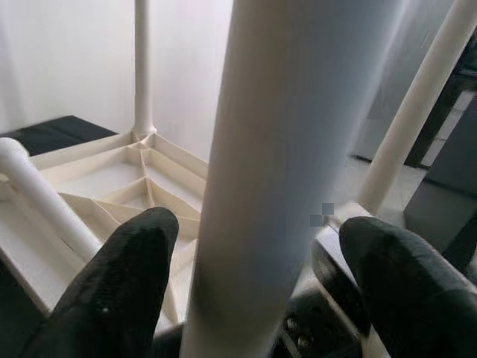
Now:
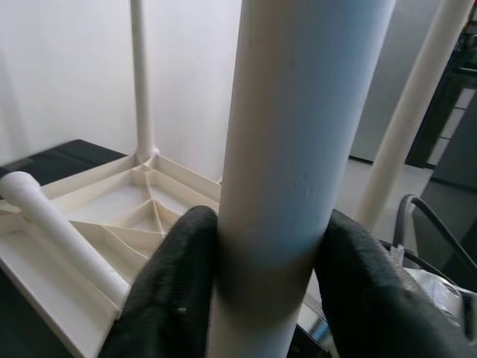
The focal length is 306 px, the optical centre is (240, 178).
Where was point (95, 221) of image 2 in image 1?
[86, 195]
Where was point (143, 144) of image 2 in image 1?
[140, 122]
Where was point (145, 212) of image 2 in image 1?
[138, 190]
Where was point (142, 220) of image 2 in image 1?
[135, 197]
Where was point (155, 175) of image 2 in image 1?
[151, 154]
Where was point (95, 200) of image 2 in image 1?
[86, 174]
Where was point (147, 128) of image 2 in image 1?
[145, 105]
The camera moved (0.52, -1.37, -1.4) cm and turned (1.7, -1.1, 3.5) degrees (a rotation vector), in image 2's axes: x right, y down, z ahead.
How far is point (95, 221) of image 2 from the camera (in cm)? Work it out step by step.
Match in image 1: (86, 195)
Lens distortion: small
With the camera's turn undone = (86, 195) rotated by (-1.7, 1.1, -3.5) degrees = (94, 213)
Shift in y = 213 - 221 = -8 px, too small to triangulate
Depth by eye: about 48.4 cm
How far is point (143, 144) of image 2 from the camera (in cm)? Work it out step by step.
Match in image 1: (140, 122)
Lens distortion: small
With the camera's turn undone = (140, 122) rotated by (-1.7, 1.1, -3.5) degrees = (144, 138)
Shift in y = 138 - 144 = -6 px, too small to triangulate
Depth by eye: about 64.6 cm
